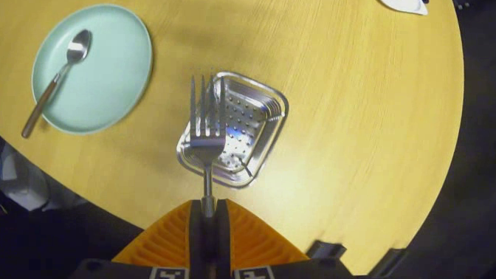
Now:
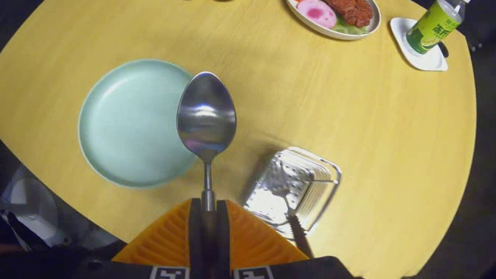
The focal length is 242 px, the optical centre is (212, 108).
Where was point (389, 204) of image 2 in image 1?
[366, 150]
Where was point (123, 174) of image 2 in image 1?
[77, 123]
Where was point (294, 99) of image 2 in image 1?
[248, 33]
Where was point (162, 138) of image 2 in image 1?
[111, 82]
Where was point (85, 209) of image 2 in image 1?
[47, 166]
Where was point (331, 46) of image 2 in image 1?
out of view
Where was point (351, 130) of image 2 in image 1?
[315, 65]
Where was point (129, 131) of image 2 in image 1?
[81, 80]
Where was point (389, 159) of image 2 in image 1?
[362, 100]
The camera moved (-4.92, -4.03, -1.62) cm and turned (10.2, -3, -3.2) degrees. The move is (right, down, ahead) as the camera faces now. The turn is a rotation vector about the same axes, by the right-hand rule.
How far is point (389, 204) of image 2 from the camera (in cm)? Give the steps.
Same point in image 1: (366, 150)
Lens distortion: too large to triangulate
Depth: about 25.6 cm
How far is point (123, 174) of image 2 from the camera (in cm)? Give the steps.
Same point in image 1: (77, 123)
Lens distortion: too large to triangulate
Depth: about 31.2 cm
